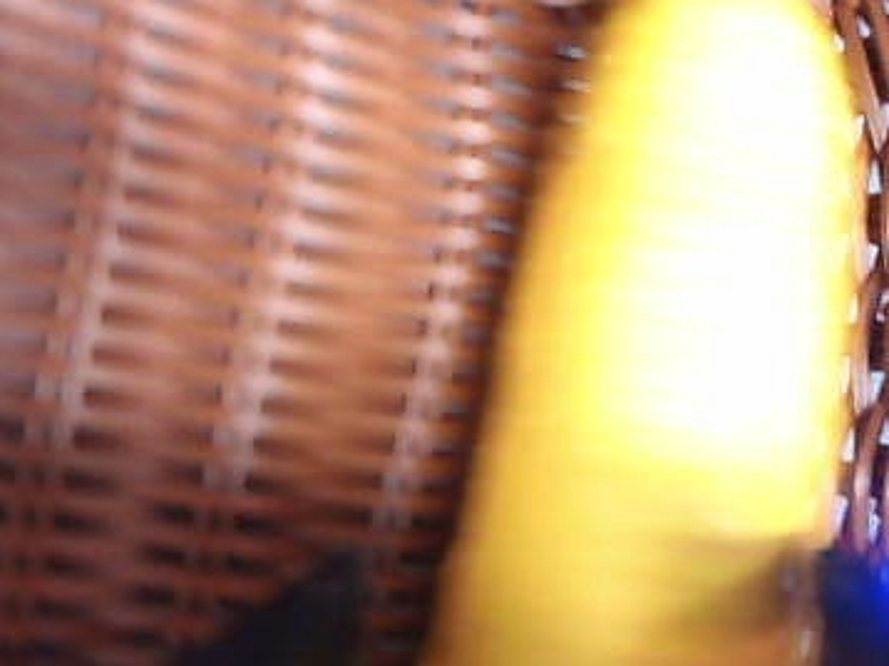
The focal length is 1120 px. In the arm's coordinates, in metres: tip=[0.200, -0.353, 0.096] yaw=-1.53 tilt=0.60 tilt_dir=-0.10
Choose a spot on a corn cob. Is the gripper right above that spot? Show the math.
Corn cob: at (659, 505)
Where the gripper would land: (586, 584)
Error right in the picture ≈ 0.008 m
Error up in the picture ≈ 0.009 m
Picture right, in the arm's axes = (cos(yaw), sin(yaw)) = (cos(-1.53), sin(-1.53)) = (0.041, -0.999)
Picture up, in the arm's axes = (-sin(yaw), cos(yaw)) = (0.999, 0.041)
Move = error right × picture right + error up × picture up = 0.008 × (0.041, -0.999) + 0.009 × (0.999, 0.041) = (0.009, -0.008) m
Goal = tip + move = (0.200, -0.353) + (0.009, -0.008) = (0.209, -0.361) m
Distance to move = √(0.009² + (-0.008)²) = 0.012 m
Lined up (within 0.02 m)? 0.012 < 0.02, so yes
